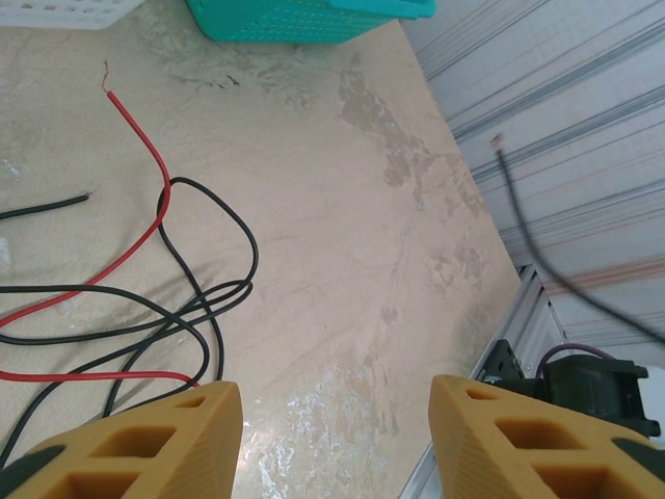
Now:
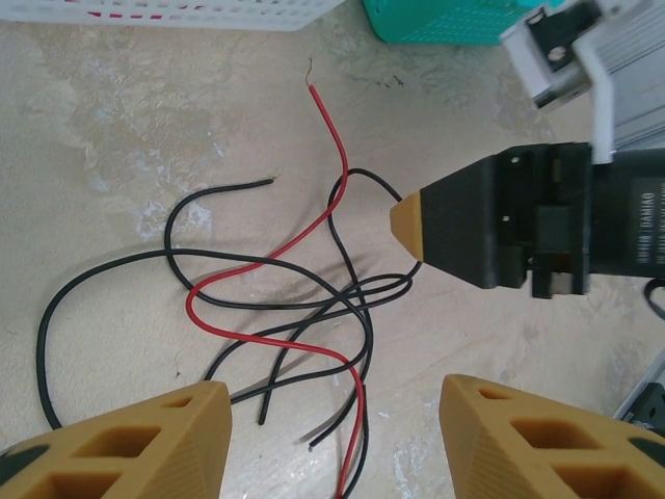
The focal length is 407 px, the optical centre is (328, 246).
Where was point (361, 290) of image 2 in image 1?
[205, 301]
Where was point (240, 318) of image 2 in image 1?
[58, 354]
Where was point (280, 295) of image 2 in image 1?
[108, 321]
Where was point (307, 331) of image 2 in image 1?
[145, 353]
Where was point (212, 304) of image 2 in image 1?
[17, 344]
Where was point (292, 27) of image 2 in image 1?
[96, 25]
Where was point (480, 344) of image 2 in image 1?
[340, 334]
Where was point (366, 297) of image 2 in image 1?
[212, 307]
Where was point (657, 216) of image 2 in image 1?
moved
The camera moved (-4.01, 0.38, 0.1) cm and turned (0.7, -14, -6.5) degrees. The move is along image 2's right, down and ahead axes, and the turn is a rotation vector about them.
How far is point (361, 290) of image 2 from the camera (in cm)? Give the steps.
In image 1: (205, 301)
Lens distortion: small
With the camera's turn undone = (205, 301) rotated by (-0.7, 14, 6.5) degrees = (302, 295)
Shift in x = 302 - 361 = -59 px
Pixels from centre = 302 - 328 = -26 px
Depth = (focal length * move right - pixels from centre * move ahead) / shift = (407 * (-4.01) - (-26) * 0.1) / (-59) = (-1632.07 - (-2.6)) / (-59) = -1629.47 / (-59) = 27.6 cm
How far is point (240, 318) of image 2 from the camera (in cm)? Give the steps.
In image 1: (58, 354)
Lens distortion: small
With the camera's turn undone = (58, 354) rotated by (-0.7, 14, 6.5) degrees = (174, 324)
Shift in x = 174 - 240 = -66 px
Pixels from centre = 174 - 328 = -154 px
Depth = (focal length * move right - pixels from centre * move ahead) / shift = (407 * (-4.01) - (-154) * 0.1) / (-66) = (-1632.07 - (-15.4)) / (-66) = -1616.67 / (-66) = 24.5 cm
